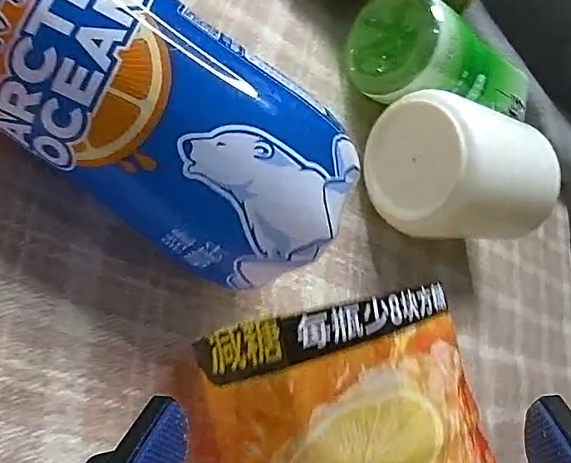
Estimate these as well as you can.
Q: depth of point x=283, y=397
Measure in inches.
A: Approximately 4.6 inches.
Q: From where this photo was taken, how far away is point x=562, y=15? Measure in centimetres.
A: Approximately 35.1 centimetres.
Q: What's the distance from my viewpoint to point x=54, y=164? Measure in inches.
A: Approximately 5.1 inches.
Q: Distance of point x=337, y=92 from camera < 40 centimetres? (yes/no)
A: Yes.
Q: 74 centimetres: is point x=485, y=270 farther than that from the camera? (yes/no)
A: No.
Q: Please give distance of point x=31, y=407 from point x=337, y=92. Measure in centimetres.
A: Approximately 20.8 centimetres.
